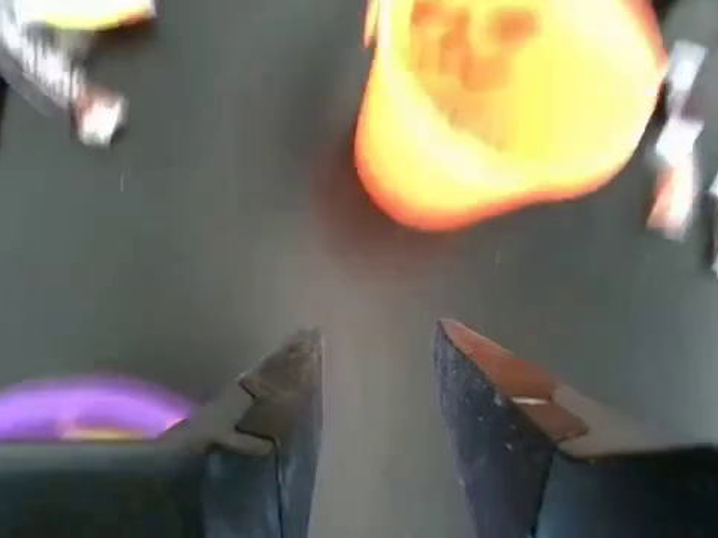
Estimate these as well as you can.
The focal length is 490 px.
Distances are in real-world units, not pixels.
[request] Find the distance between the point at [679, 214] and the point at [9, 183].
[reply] 0.456 m
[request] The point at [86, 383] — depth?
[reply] 0.259 m
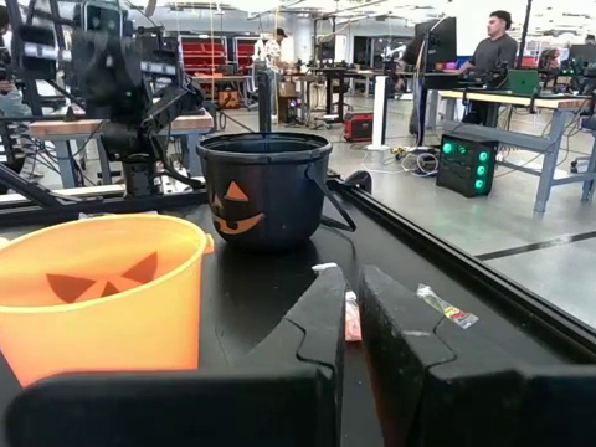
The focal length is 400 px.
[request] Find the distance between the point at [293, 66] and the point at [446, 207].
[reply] 2.948 m
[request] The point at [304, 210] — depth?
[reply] 0.507 m
